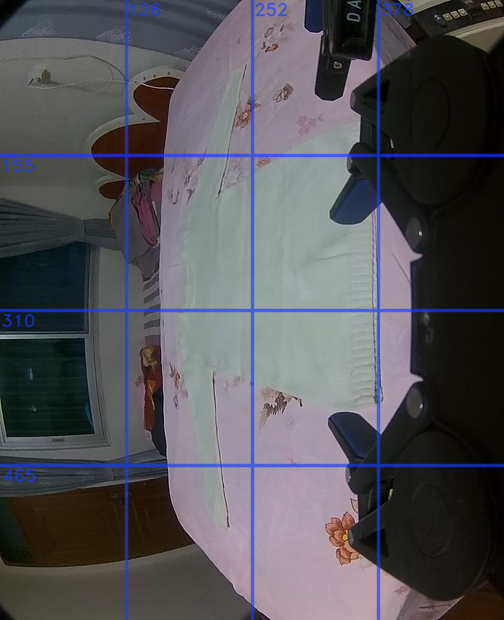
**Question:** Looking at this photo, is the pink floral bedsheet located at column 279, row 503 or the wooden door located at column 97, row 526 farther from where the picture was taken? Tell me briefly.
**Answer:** The wooden door is deeper.

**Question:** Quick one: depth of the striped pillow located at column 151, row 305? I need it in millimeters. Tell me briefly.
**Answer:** Close to 1989mm.

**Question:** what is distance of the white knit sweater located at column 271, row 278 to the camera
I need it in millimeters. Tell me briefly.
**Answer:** Around 442mm.

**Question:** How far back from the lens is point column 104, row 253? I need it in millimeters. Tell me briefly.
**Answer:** The camera is 2060mm from point column 104, row 253.

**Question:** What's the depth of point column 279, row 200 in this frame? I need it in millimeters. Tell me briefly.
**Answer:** Depth: 427mm.

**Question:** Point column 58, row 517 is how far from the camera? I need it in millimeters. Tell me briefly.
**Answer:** About 1448mm from the camera.

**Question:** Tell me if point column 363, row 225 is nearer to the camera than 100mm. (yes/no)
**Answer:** no

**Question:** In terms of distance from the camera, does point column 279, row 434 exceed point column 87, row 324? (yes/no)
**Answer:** no

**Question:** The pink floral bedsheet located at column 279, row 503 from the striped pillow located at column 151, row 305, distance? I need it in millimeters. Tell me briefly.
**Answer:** About 1828mm apart.

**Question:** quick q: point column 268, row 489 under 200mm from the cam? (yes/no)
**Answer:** no

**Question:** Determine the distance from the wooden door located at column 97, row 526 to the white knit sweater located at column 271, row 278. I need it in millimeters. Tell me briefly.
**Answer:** I'd say 2608mm.

